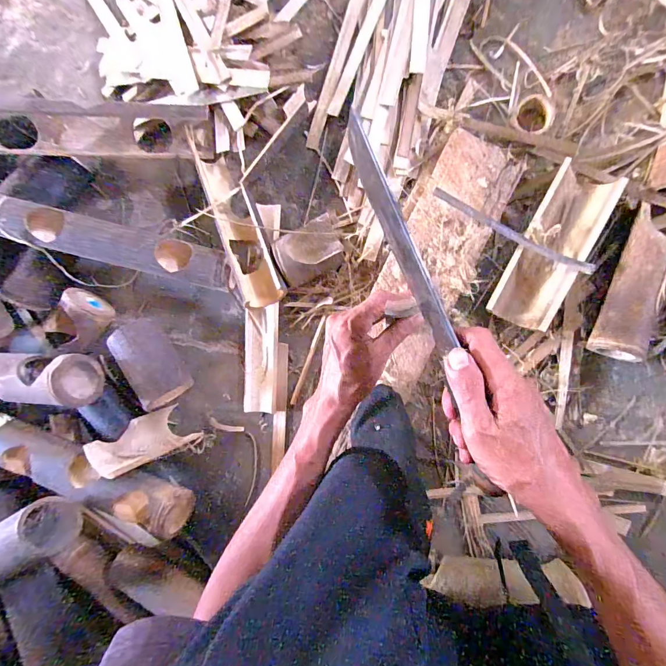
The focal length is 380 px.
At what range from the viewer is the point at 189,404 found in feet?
2.159

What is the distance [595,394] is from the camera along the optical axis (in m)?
0.532

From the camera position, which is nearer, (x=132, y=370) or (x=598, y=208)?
(x=598, y=208)

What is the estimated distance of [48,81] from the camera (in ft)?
2.830

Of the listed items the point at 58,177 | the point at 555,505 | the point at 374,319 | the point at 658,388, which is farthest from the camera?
the point at 58,177

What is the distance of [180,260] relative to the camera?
662 mm

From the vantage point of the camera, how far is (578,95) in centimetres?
56.5

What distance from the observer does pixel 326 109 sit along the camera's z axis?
640 mm

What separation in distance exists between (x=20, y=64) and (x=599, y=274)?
1135 mm

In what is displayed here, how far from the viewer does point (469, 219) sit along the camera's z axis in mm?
547

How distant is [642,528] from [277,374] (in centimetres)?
59.3

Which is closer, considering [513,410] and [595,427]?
[513,410]

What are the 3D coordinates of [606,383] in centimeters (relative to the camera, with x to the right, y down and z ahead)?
(40.4, 7.5, 53.0)

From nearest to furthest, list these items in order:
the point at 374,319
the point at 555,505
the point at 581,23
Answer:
the point at 555,505 < the point at 374,319 < the point at 581,23

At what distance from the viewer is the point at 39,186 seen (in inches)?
27.71

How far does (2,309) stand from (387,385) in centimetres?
69.3

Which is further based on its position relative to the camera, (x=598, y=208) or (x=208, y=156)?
(x=208, y=156)

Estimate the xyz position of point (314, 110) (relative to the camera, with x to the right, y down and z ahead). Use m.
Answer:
(-0.027, -0.359, 0.642)

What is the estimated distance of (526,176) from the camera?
0.574 meters

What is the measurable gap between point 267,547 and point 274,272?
38.0 centimetres

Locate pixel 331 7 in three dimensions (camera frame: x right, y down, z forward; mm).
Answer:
(1, -534, 661)

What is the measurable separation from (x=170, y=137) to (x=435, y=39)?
0.457 metres

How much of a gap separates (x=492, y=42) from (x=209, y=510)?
0.866 m
